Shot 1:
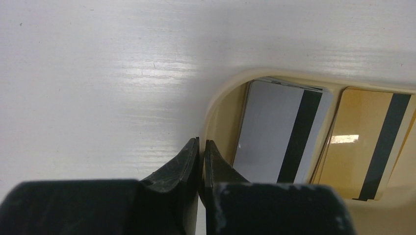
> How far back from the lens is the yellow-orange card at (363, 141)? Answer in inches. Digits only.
6.1
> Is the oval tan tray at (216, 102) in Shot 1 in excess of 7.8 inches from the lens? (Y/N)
N
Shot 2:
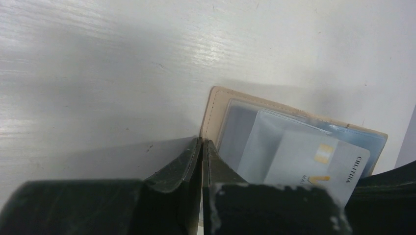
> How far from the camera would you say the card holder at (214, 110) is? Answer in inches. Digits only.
6.1
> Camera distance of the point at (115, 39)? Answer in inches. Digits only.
4.2
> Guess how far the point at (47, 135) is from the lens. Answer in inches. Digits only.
3.9
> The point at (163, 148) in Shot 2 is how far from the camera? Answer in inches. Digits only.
5.4
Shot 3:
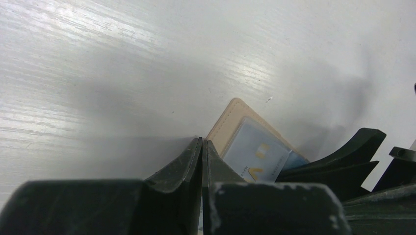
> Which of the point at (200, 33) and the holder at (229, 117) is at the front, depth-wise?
point at (200, 33)
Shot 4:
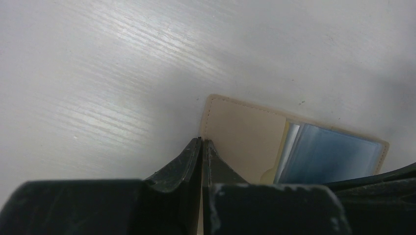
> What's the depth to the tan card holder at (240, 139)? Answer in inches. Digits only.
6.1
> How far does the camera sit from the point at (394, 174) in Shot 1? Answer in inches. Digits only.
6.3
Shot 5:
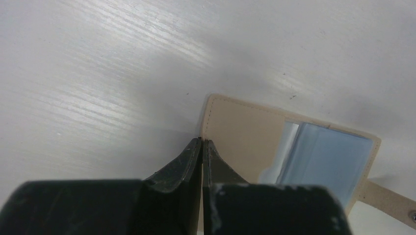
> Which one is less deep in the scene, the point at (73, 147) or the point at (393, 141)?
point at (73, 147)
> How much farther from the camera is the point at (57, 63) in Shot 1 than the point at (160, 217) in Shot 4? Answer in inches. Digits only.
3.9
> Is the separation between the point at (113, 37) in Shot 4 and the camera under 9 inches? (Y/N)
Y
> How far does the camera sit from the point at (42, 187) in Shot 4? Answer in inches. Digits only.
1.3
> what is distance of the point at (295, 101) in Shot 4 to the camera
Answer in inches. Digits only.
6.3
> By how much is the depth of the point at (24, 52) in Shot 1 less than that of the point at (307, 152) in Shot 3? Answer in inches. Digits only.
2.6
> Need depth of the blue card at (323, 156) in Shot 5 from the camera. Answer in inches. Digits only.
6.9
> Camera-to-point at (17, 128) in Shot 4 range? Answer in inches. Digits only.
5.3
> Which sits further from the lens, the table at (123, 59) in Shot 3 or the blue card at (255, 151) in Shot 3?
blue card
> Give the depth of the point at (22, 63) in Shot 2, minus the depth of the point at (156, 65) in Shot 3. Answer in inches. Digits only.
-1.5
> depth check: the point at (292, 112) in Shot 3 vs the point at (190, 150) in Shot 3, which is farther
point at (292, 112) in Shot 3
